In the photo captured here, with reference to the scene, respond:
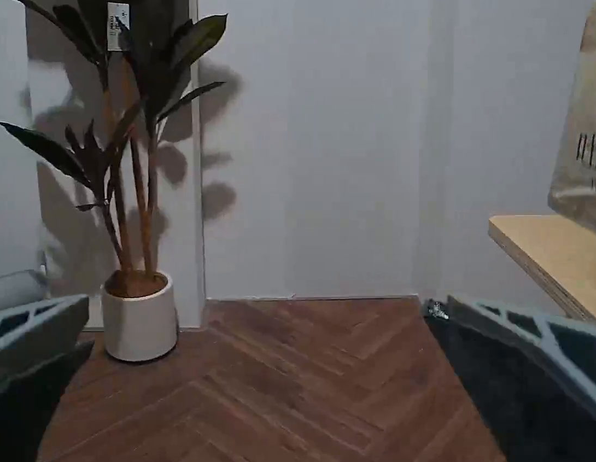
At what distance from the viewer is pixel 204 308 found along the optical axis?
1886mm

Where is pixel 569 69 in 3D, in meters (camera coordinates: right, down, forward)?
(0.867, -0.495, 1.607)

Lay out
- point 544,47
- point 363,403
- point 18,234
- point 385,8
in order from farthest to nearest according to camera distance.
1. point 18,234
2. point 385,8
3. point 544,47
4. point 363,403

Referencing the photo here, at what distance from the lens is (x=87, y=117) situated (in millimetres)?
1546

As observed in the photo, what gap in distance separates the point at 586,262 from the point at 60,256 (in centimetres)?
157.6

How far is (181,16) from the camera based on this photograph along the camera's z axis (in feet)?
4.796

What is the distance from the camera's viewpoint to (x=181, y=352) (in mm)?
1658

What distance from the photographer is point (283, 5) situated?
1.652 metres

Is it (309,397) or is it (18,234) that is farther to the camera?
(18,234)

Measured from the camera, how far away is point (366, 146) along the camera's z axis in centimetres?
183.8

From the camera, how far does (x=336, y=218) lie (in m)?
1.923

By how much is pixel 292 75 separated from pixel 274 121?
0.551 feet

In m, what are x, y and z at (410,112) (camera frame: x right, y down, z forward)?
(0.394, -0.398, 1.807)

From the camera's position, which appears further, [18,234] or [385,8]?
[18,234]

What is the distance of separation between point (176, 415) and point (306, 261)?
76.6cm

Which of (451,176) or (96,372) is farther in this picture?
(451,176)

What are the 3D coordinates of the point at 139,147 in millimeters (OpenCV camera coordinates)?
(-476, -241, 1561)

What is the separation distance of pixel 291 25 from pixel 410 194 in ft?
2.386

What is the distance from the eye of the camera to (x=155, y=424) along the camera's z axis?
1361 millimetres

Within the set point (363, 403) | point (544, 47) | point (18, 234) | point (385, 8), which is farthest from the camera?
point (18, 234)

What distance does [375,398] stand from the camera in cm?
147.6

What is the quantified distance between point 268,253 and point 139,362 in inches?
23.42

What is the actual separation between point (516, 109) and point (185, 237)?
1.134 m
